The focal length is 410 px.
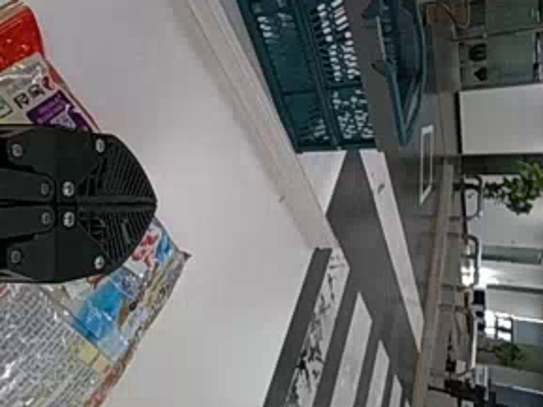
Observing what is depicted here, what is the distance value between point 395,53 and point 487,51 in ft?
30.578

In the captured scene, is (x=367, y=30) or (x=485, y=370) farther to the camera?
(x=485, y=370)

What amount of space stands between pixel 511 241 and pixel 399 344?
28.335 ft

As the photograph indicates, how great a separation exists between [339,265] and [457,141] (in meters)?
8.246

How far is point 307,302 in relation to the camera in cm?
245.4

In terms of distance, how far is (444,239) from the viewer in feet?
23.554

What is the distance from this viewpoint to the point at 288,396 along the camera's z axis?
7.417 ft

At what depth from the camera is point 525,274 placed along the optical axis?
40.039 feet

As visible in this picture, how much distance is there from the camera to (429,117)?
6.375 meters

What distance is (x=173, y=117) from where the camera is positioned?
0.381m

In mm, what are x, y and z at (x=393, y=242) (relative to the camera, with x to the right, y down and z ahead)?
(1319, 426, 4394)

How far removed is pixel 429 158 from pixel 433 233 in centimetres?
131.6

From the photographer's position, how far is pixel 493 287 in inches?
499.15

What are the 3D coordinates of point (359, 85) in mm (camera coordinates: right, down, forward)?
(106, -142, 487)

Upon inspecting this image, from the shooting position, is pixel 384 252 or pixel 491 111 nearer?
pixel 384 252

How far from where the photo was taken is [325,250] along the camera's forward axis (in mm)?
2698

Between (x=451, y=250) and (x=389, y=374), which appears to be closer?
(x=389, y=374)

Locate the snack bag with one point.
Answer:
(23, 353)
